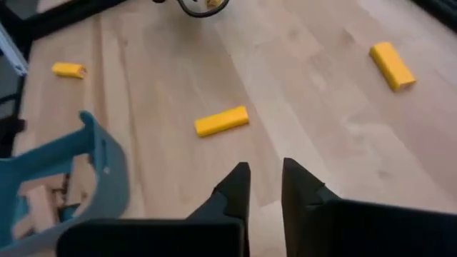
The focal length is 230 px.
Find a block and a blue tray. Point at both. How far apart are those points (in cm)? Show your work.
Block: pixel (216, 123), depth ~ 32.4 cm
Blue tray: pixel (45, 161), depth ~ 35.2 cm
Difference in the image plane ~ 27.1 cm
Depth difference = 35.2 - 32.4 = 2.8 cm
Total distance = sqrt(difference in the image plane**2 + depth difference**2) = sqrt(27.1**2 + 2.8**2) = 27.2 cm
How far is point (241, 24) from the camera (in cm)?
42.7
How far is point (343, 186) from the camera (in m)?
0.266
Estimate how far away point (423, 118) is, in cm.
28.1
